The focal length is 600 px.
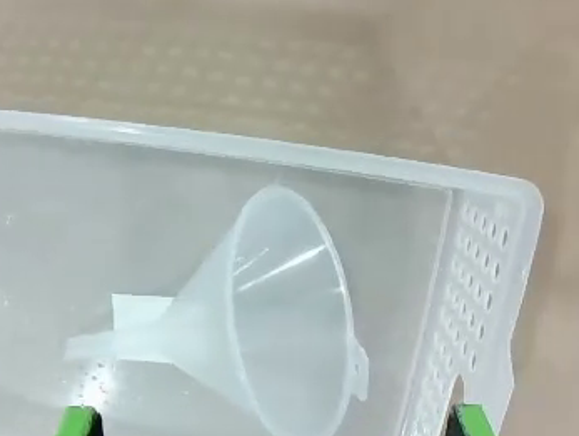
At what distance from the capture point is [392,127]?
26.1 centimetres

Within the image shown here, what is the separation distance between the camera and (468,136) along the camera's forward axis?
0.260 metres

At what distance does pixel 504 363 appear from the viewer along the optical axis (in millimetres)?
202

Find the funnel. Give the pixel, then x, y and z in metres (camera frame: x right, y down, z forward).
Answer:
(277, 318), at (-0.005, 0.047, 0.284)

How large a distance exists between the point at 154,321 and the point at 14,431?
0.120 metres

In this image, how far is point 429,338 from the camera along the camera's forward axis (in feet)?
0.917

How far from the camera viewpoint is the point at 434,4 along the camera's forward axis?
24.9cm

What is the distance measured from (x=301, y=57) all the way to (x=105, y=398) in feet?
0.652

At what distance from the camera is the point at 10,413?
309mm

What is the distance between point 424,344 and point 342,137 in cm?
10.5

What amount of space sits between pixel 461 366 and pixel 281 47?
15.4 cm

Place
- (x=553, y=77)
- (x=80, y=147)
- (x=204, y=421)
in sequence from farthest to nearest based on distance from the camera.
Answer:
(x=204, y=421) → (x=80, y=147) → (x=553, y=77)

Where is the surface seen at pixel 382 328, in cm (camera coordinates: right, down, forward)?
(4.4, 5.2, 28.0)

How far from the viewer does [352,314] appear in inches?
11.04

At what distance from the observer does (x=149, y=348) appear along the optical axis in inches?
11.51

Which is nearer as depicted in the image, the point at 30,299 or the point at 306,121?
the point at 306,121

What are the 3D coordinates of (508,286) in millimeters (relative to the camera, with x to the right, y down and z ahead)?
(75, 23, 197)
